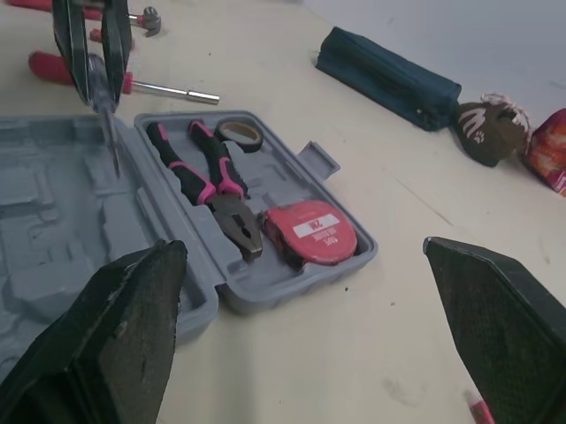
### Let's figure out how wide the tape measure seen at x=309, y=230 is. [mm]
59 millimetres

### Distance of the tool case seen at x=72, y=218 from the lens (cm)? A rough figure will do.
21 centimetres

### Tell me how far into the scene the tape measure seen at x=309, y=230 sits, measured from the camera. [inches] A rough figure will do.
10 inches

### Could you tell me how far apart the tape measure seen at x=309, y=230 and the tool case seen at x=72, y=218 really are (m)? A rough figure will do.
0.15 metres

